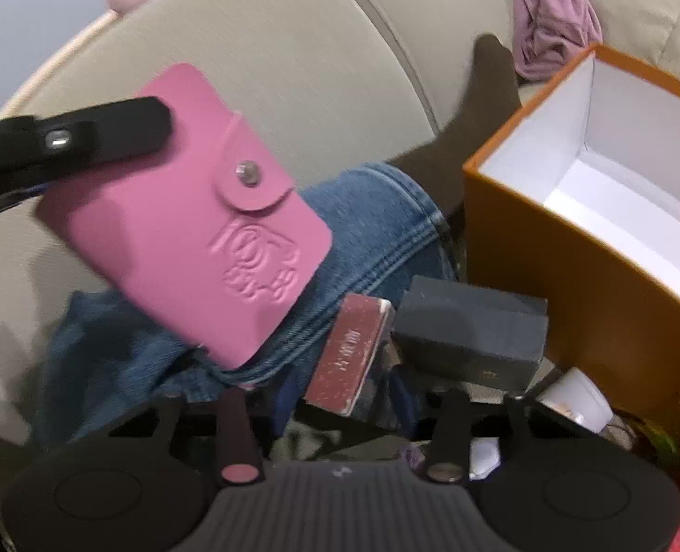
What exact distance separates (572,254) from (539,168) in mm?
115

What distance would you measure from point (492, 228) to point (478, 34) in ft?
1.174

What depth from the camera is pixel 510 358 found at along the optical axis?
13.6cm

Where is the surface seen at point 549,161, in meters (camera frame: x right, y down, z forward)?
(0.156, -0.088, 0.216)

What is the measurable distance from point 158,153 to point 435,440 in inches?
5.32

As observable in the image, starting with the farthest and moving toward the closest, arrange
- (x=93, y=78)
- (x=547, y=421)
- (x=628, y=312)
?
(x=93, y=78), (x=628, y=312), (x=547, y=421)

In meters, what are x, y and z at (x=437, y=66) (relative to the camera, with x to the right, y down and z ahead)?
(0.109, -0.244, 0.338)

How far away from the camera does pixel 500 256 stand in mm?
169

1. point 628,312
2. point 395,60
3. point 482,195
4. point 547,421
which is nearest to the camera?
point 547,421

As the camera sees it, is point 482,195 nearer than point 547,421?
No

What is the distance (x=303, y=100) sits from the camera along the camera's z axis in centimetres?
28.6

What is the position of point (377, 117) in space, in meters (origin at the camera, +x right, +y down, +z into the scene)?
(0.038, -0.166, 0.334)

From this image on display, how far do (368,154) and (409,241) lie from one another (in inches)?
6.80

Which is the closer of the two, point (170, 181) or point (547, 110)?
point (170, 181)

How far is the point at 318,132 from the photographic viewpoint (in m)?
0.306

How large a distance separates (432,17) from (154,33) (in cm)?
30.2

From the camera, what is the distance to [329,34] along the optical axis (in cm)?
27.6

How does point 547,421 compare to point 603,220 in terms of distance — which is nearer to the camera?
point 547,421

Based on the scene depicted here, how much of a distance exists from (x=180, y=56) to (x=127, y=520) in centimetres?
30.9

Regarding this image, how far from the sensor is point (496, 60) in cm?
33.5

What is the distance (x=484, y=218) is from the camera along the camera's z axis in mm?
158

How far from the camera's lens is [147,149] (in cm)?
11.0

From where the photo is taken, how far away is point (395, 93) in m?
0.333
